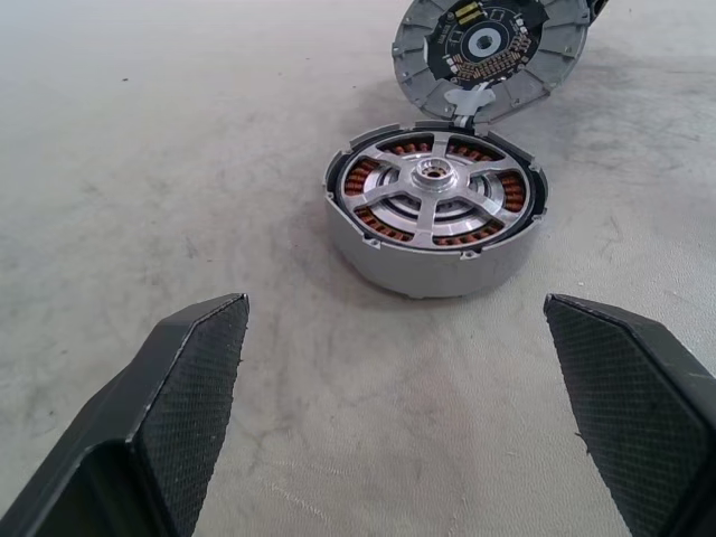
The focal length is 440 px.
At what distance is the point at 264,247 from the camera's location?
0.19m

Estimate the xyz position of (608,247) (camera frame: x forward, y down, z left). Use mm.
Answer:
(186, -10, -106)

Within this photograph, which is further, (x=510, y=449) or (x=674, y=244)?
(x=674, y=244)

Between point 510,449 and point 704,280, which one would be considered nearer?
point 510,449

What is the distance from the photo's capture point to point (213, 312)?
0.09 metres

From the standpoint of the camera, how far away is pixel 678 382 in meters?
0.06

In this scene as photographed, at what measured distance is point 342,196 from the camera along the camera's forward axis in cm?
17.7

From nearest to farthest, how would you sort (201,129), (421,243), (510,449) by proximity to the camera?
(510,449), (421,243), (201,129)

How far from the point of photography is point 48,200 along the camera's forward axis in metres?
0.22

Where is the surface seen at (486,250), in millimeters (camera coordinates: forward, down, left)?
(154, -7, -45)

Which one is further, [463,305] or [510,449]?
[463,305]

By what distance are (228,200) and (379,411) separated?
12.9 centimetres

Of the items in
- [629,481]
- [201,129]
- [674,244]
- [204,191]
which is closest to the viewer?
[629,481]

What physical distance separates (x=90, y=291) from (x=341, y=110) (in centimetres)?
17.2

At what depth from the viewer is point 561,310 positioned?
0.10 m

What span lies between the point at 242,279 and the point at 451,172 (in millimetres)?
95

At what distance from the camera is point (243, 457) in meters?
0.13

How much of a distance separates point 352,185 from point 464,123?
0.06 metres

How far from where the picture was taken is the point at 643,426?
6.8cm

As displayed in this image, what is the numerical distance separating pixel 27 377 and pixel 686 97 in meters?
0.37

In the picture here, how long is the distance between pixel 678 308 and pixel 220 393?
0.545 ft

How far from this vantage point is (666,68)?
29.7 cm

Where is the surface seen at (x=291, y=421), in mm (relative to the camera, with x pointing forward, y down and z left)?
(139, 48, 21)
